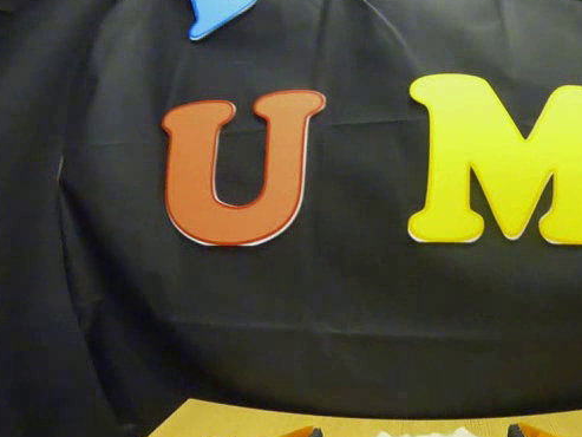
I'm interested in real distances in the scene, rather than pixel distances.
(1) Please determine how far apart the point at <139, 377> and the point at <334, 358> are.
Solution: About 44.8 cm.
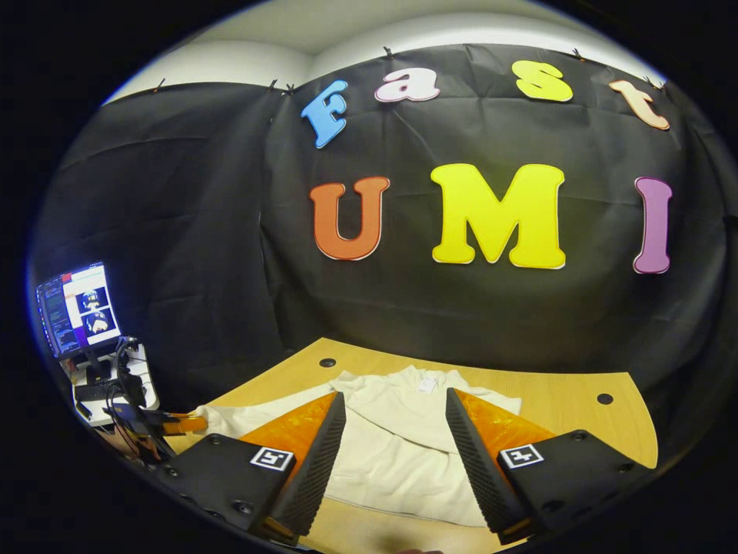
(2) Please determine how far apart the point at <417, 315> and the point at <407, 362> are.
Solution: About 17.5 cm.
